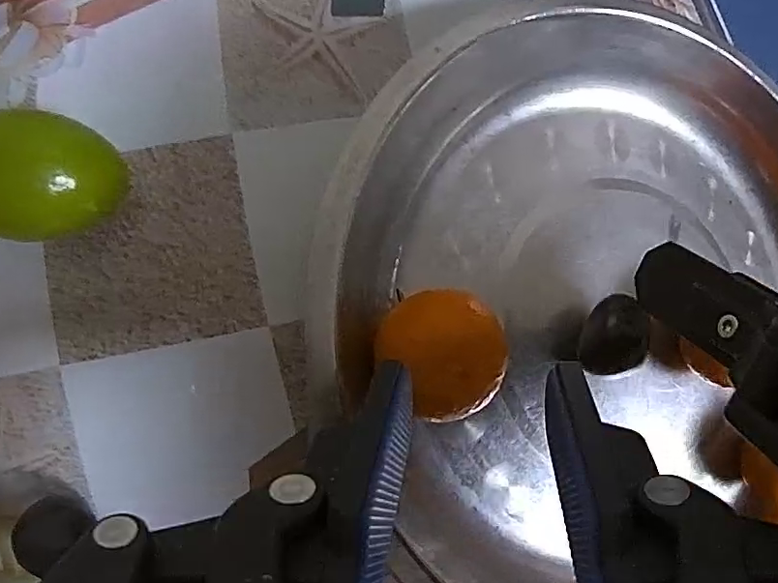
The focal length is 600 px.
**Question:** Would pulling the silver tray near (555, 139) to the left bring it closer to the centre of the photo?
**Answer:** Yes.

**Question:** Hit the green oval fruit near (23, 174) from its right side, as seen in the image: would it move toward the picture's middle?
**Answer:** No.

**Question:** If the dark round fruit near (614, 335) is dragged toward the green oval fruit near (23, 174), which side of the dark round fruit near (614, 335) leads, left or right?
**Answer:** Left.

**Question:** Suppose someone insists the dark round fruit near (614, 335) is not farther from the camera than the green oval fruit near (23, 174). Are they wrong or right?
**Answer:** Wrong.

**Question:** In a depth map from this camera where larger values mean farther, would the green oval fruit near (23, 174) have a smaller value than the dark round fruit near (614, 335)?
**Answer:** Yes.

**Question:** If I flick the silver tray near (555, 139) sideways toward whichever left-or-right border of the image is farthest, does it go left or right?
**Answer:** Left.

